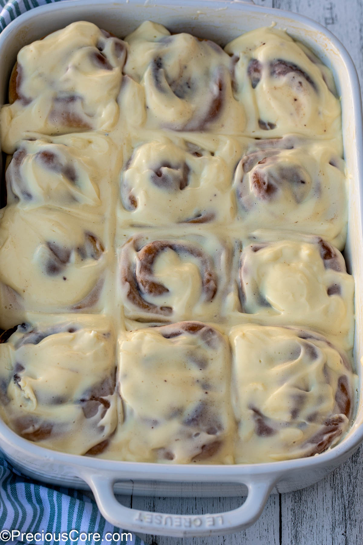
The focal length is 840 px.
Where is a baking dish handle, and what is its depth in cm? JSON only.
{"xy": [181, 521], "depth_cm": 52.4}
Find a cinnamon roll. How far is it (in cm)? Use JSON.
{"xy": [175, 394], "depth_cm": 56.3}
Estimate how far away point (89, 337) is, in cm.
57.6
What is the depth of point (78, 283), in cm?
59.6
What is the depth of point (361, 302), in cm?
60.7
